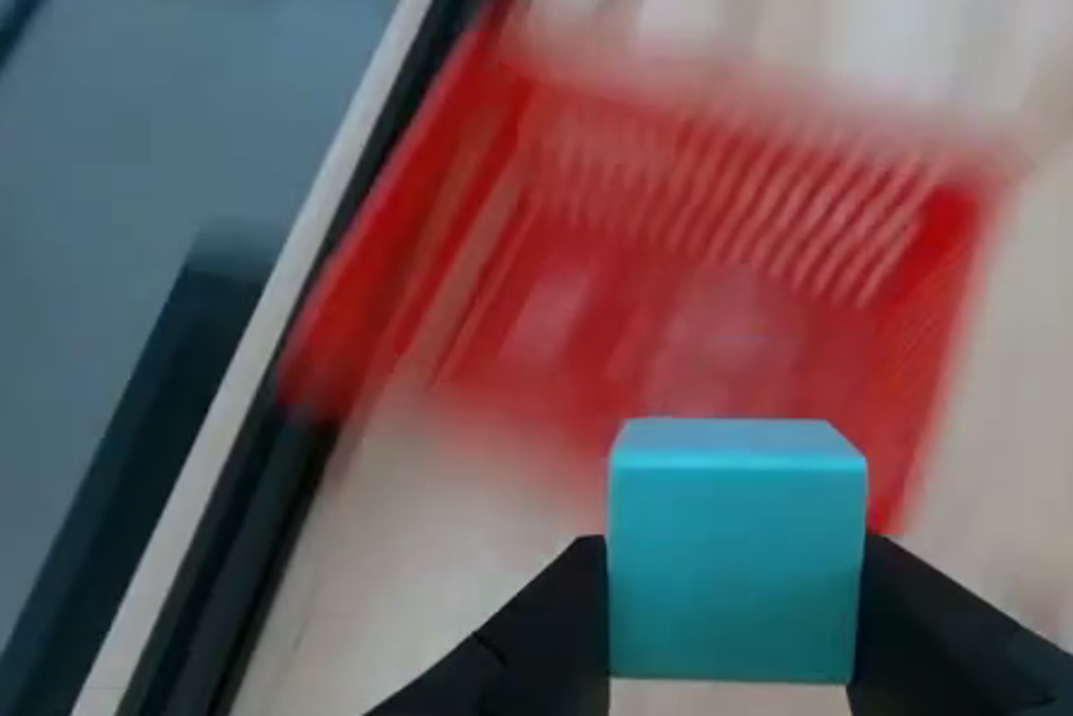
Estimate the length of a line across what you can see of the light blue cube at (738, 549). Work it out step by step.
Real size ≈ 3.1 cm
Edges: (607, 546), (861, 553)
Size in pixels = sqrt((861 - 607)^2 + (553 - 546)^2) = 254 px
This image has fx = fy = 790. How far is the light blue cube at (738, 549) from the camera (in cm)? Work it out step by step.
Distance from the camera = focal length * real size / size in pixels = 790 * 3.1 / 254 = 9.6 cm
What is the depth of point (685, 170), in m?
0.24
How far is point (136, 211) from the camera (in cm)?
108.6
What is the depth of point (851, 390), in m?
0.24
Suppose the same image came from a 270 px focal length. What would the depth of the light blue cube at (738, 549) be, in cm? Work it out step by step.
Distance from the camera = focal length * real size / size in pixels = 270 * 3.1 / 254 = 3.3 cm
